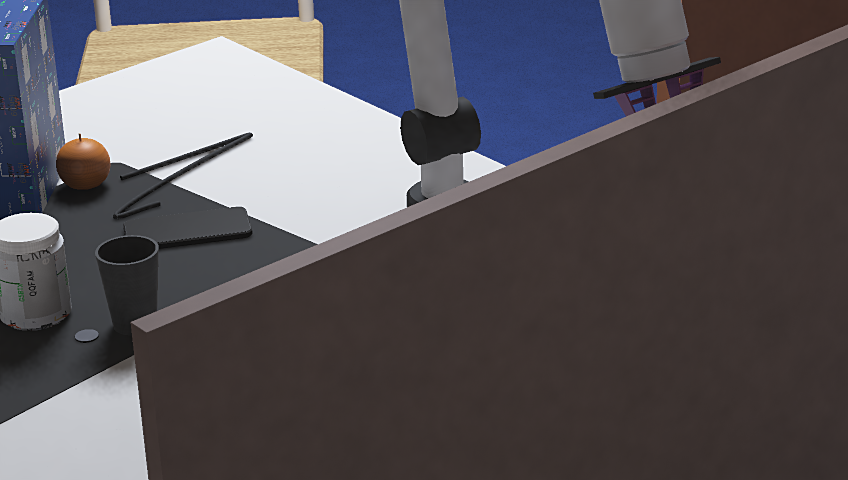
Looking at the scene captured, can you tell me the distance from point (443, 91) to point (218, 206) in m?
0.318

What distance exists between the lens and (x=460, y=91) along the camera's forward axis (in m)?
4.909

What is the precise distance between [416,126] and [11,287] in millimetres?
479

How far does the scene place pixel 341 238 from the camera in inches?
63.69

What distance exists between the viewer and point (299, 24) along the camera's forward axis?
4.070 meters

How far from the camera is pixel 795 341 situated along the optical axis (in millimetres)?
2029

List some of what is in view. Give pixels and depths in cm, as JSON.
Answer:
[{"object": "coin", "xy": [86, 336], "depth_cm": 227.4}, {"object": "jar", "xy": [32, 272], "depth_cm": 225.6}]

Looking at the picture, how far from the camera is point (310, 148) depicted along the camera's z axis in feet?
8.768

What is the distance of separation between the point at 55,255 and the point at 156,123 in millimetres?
517

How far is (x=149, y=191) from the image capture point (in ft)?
8.430

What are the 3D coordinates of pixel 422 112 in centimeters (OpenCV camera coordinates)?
(-0.2, -14.1, 241.2)

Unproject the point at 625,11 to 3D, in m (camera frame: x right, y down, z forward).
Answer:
(0.182, -0.206, 1.964)

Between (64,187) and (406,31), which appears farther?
(64,187)

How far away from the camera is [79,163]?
2.553 meters

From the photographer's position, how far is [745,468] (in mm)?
2045

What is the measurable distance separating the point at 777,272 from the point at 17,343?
80.5 centimetres

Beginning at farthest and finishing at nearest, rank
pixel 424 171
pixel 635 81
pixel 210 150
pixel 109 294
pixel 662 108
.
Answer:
1. pixel 210 150
2. pixel 424 171
3. pixel 109 294
4. pixel 635 81
5. pixel 662 108

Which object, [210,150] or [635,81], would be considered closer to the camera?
[635,81]
